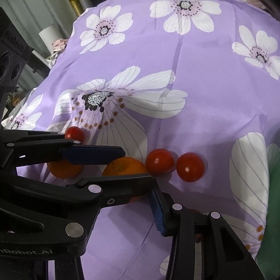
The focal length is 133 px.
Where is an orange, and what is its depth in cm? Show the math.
Pixel: (125, 168)
Edge pixels: (106, 167), (144, 165)
Span in the image = √((144 − 106)² + (167 − 165)²) = 38 px
Physical span ≈ 3.4 cm
Depth = focal length × physical span ÷ span in the image = 133 × 3.4 ÷ 38 = 11.9 cm
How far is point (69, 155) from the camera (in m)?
0.11
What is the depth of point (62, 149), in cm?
10.6
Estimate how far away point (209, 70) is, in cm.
18.5
